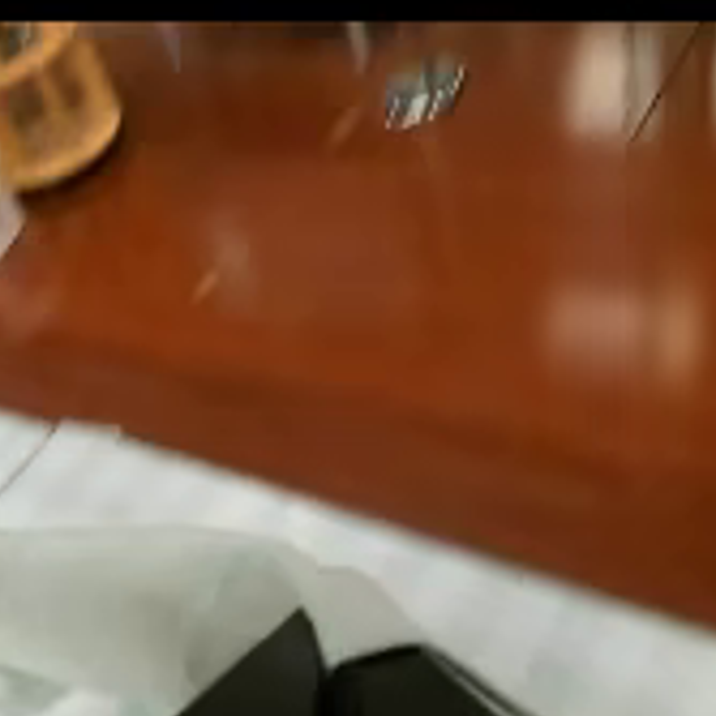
From where the picture was taken, pixel (572,456) is about 72.4 centimeters away.
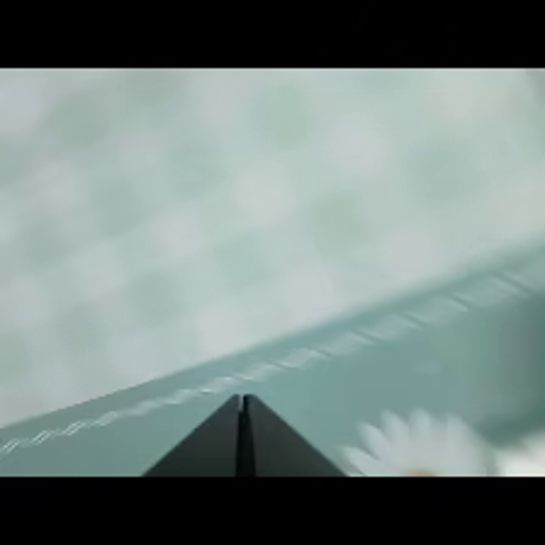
From where the picture was taken, pixel (509,229) is about 37.9 centimeters away.
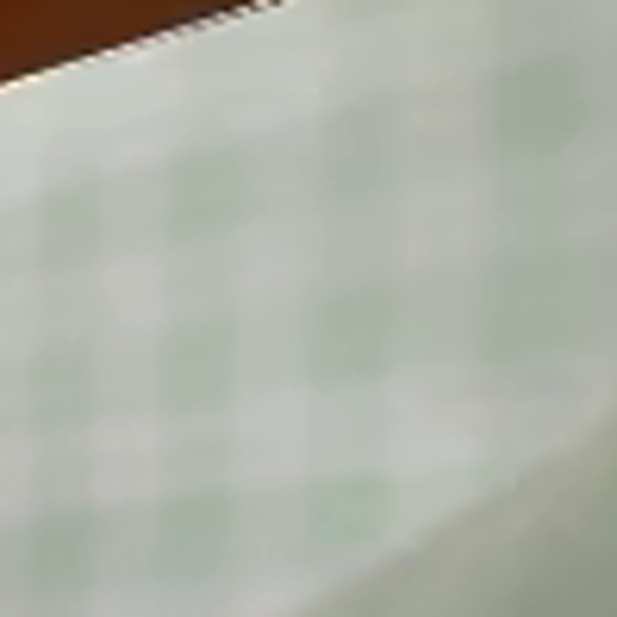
From where the picture was taken, pixel (595,383) is about 55.2 centimeters away.
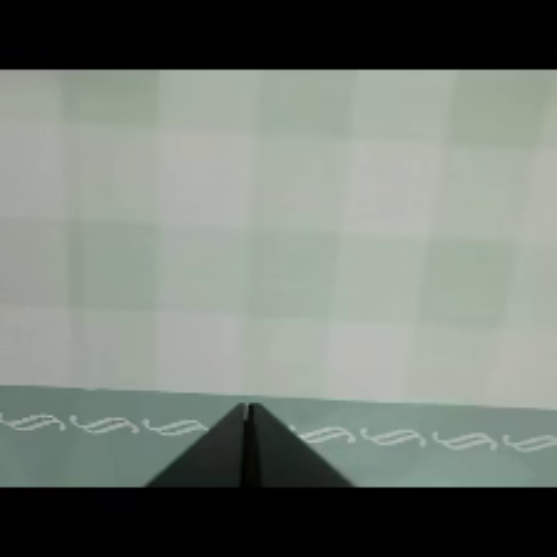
From where the picture was taken, pixel (152,100) is about 24.0 centimeters away.
